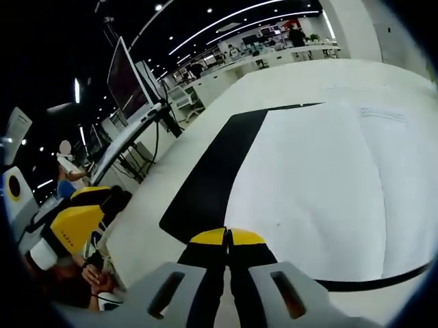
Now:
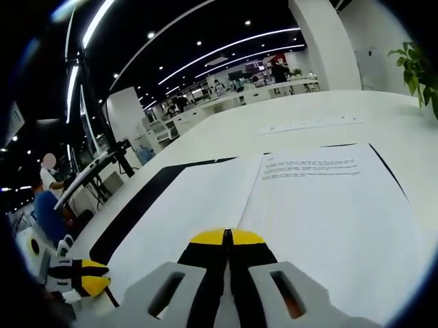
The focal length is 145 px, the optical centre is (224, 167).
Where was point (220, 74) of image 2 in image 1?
[232, 40]
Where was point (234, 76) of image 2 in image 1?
[248, 40]
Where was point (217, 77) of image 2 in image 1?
[230, 42]
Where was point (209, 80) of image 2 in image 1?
[221, 46]
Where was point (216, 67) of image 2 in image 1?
[228, 33]
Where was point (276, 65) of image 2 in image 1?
[293, 30]
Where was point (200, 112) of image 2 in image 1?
[222, 75]
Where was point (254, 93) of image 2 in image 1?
[277, 56]
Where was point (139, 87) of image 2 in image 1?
[149, 60]
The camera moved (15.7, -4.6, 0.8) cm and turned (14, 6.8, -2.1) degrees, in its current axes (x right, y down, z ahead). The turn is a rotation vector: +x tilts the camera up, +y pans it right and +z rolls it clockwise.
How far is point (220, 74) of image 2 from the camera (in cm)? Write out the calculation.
Match in image 1: (232, 40)
Lens distortion: too large to triangulate
Depth ≈ 517.9 cm
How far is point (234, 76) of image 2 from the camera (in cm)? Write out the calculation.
Match in image 1: (248, 40)
Lens distortion: too large to triangulate
Depth ≈ 471.9 cm
